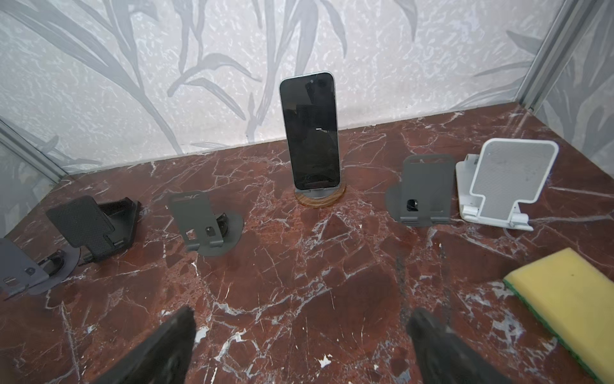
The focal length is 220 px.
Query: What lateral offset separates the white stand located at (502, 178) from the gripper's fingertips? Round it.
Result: I'd say 0.25 m right.
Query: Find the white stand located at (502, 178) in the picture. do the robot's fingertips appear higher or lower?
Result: In the picture, the robot's fingertips appear lower than the white stand located at (502, 178).
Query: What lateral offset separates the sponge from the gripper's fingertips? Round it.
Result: I'd say 0.25 m right.
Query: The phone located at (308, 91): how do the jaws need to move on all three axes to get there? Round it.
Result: Move 0.01 m right, 0.07 m up and 0.24 m forward.
